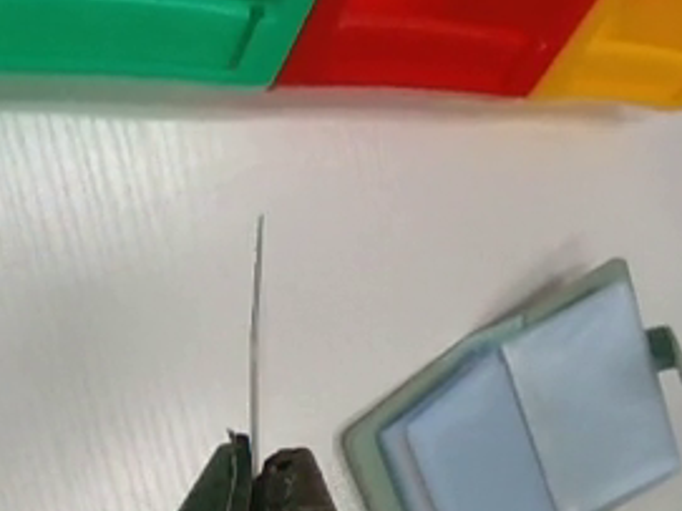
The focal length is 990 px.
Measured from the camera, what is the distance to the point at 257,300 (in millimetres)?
331

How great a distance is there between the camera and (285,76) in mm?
301

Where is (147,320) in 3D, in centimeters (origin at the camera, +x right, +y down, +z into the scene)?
(-6.0, 2.0, 30.2)

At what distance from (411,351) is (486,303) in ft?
0.157

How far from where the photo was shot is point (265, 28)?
283 mm

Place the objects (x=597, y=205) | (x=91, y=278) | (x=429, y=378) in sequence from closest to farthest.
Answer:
1. (x=91, y=278)
2. (x=429, y=378)
3. (x=597, y=205)

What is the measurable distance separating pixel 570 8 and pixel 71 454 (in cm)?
22.7

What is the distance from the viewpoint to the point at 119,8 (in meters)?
0.256

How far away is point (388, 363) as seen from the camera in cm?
36.7

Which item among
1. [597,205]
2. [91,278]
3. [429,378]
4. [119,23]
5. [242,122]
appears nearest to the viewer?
[119,23]

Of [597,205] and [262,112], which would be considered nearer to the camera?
[262,112]

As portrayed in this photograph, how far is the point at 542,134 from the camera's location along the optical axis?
0.437 meters

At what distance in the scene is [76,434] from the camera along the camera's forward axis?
28.4cm

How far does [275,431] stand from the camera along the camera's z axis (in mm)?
331

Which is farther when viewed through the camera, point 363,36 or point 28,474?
point 363,36

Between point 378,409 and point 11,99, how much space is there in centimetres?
16.6

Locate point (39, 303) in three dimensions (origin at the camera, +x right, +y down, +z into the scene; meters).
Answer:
(-0.086, 0.014, 0.280)

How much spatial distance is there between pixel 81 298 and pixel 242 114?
3.37 inches

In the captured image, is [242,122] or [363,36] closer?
[363,36]

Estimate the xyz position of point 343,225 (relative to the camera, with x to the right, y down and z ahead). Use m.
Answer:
(0.001, -0.010, 0.358)

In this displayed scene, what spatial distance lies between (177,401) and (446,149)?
0.156m

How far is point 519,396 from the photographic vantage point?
39.8 centimetres

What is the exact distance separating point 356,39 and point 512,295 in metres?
0.151
